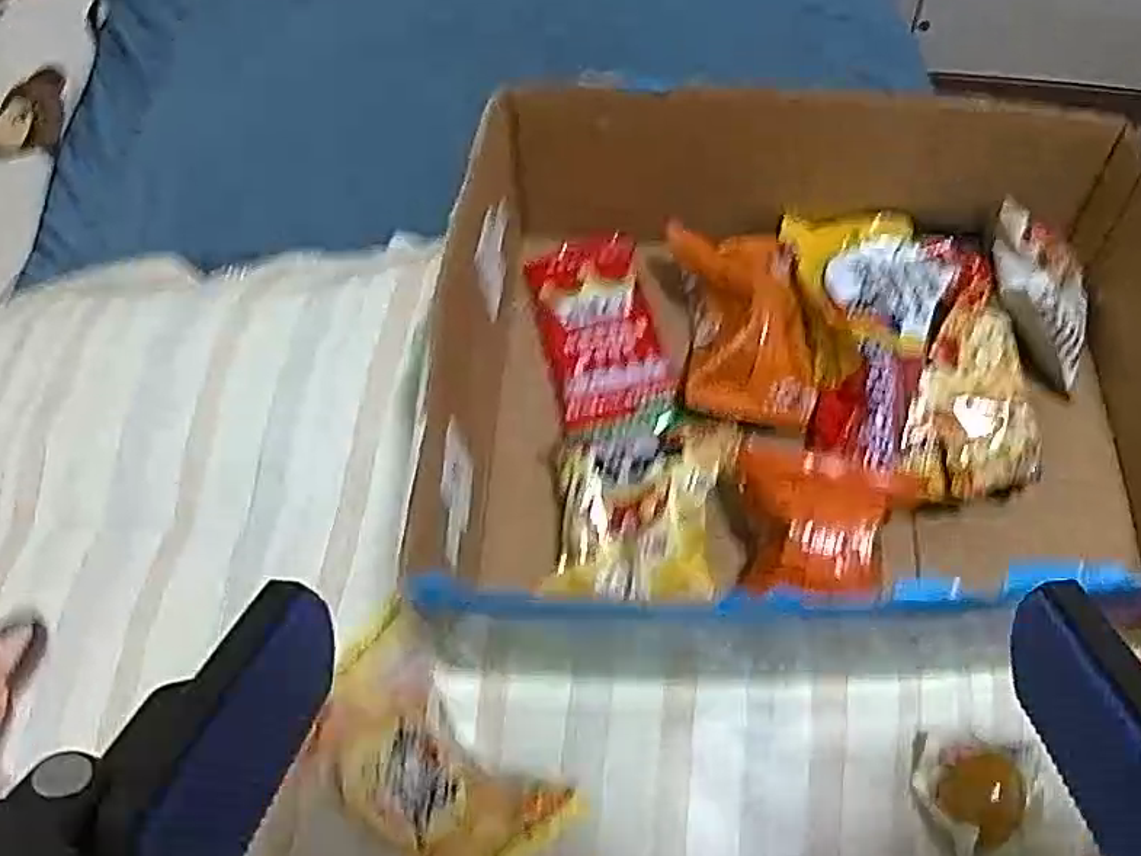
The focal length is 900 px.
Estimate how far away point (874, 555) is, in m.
0.340
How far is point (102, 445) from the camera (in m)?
0.340
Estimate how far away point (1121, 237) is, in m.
0.415
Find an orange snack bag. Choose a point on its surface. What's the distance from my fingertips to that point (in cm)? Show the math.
Where the fingertips would meet: at (686, 563), depth ≈ 13.1 cm
Orange snack bag: at (752, 358), depth ≈ 38.7 cm
Forward = object depth − fingertip depth = 38.7 − 13.1 = 25.6 cm
Right of the fingertips ≈ 2.8 cm
Down from the fingertips ≈ -2.2 cm
Total distance = √(forward² + right² + down²) = √(25.6² + 2.8² + (-2.2)²) = 25.8 cm
